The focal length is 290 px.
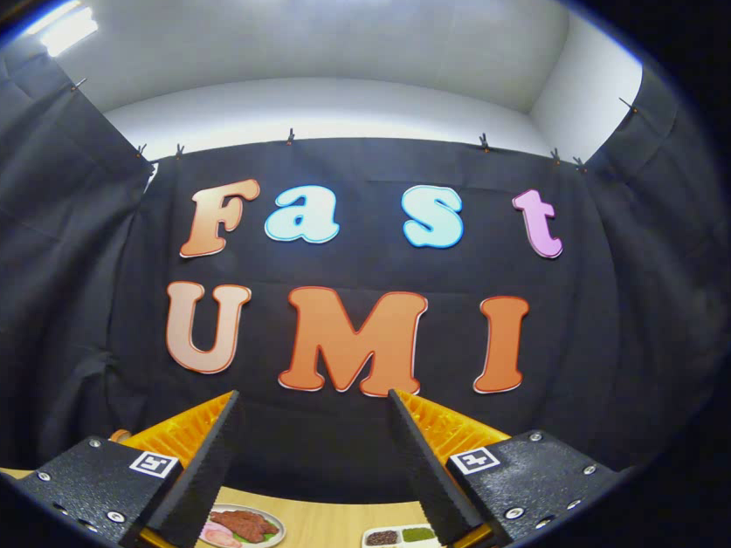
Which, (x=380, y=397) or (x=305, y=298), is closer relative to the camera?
(x=380, y=397)

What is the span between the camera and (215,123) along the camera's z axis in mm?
1089

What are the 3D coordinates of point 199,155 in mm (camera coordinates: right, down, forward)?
(-687, -596, 980)

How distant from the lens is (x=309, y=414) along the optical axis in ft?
2.09

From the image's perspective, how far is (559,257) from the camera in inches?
30.13

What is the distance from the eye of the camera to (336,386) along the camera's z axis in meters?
0.66

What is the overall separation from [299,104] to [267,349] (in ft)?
4.12

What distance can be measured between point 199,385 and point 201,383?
1.0 cm

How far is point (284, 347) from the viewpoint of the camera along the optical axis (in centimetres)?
69.6

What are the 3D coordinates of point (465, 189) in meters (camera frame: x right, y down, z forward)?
(0.332, -0.308, 0.857)

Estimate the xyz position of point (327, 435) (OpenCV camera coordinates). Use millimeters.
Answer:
(-76, 472, 615)

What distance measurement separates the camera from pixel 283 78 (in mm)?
1225

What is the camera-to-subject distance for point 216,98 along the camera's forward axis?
1175mm

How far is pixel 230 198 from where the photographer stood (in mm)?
880

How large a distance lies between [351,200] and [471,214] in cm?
37.1

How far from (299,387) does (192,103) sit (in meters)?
1.80

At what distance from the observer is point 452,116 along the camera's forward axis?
1134 mm

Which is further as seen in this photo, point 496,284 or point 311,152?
point 311,152

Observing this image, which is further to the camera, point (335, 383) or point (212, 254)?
point (212, 254)

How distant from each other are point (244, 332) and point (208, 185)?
66.0 cm

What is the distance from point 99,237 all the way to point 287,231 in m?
0.70
